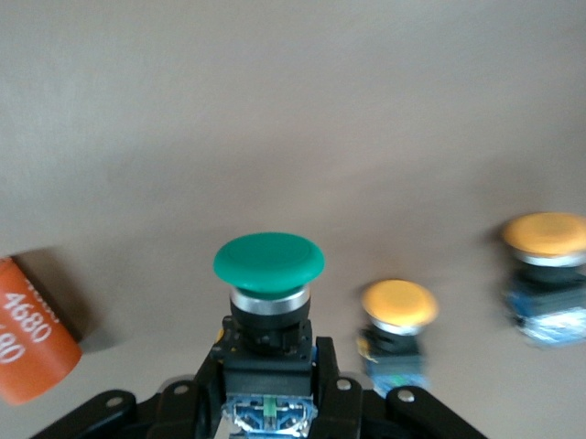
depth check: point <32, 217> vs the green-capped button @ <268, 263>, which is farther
point <32, 217>

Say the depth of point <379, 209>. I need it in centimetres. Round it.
21 centimetres

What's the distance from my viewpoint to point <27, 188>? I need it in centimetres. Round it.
21 centimetres

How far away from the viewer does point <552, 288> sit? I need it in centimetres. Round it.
20 centimetres

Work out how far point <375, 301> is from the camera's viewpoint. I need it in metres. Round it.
0.21 metres

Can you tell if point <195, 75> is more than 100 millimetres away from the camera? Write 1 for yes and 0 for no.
1

